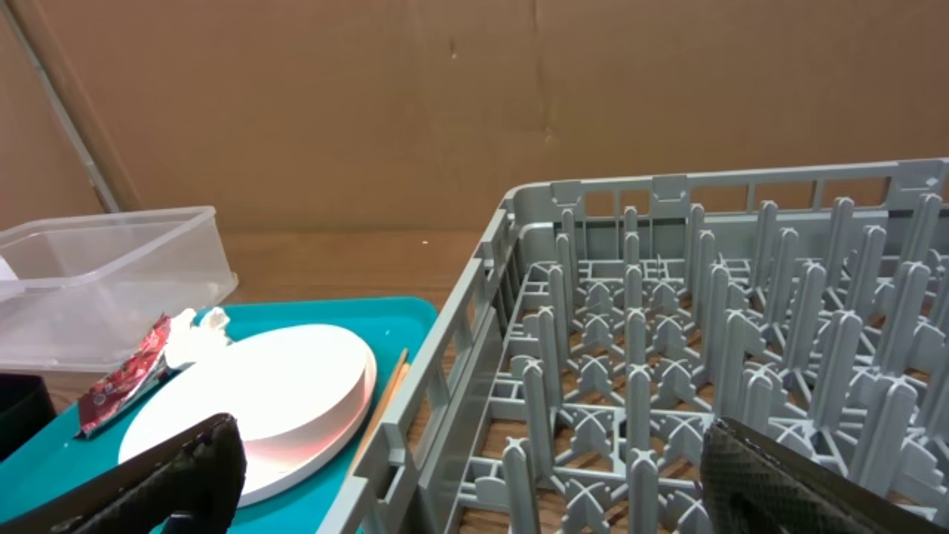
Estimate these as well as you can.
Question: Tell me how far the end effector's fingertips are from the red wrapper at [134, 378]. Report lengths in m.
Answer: It's 0.443m.

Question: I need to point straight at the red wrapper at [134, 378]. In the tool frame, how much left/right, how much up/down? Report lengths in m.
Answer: Move the gripper 0.297m left and 0.194m down.

